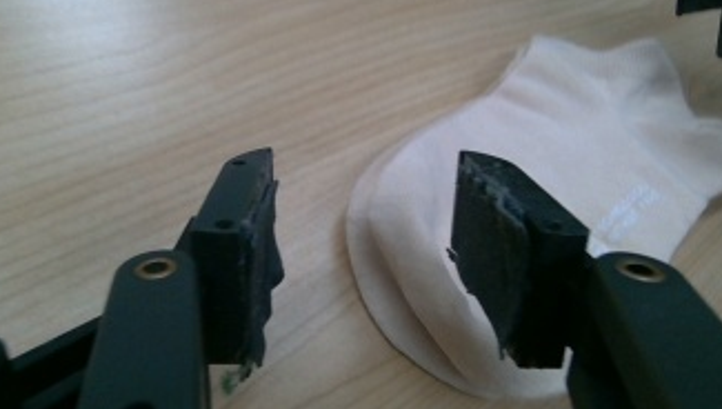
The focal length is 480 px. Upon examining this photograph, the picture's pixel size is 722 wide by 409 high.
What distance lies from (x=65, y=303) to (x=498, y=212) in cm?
10.2

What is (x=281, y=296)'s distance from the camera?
0.131 meters

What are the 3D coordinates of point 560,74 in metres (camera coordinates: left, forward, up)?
(-0.080, 0.199, 0.052)

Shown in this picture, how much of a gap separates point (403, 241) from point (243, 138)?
67 mm

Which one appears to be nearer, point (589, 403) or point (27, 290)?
point (589, 403)

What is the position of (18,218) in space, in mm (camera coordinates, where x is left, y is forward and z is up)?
(91, 121, -4)

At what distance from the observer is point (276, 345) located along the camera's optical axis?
12.3 centimetres

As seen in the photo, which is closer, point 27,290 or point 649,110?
point 27,290

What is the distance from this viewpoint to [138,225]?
0.426 ft

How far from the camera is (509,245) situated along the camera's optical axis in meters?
0.084

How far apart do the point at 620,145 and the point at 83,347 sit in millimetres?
193

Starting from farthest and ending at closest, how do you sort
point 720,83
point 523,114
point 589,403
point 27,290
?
point 720,83, point 523,114, point 27,290, point 589,403

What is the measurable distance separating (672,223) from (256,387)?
0.522 feet

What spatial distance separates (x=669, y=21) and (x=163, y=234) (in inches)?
12.49

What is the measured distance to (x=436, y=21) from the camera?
23.1cm

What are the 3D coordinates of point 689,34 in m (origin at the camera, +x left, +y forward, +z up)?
(-0.193, 0.296, 0.101)

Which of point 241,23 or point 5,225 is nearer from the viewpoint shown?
point 5,225

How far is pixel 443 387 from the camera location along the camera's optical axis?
0.130m

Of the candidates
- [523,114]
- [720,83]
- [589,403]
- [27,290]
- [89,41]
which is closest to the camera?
[589,403]

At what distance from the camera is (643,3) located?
308 mm

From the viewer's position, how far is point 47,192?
127 millimetres

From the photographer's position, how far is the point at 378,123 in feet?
0.590

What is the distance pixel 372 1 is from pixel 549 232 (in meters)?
0.183
